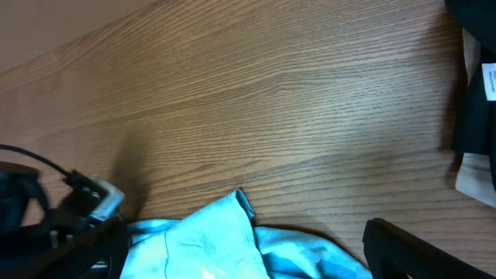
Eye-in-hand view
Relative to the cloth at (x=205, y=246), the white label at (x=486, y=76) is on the right in the image.
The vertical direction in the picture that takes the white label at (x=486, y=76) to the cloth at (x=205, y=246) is down.
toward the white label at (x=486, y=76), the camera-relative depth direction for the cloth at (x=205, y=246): closer
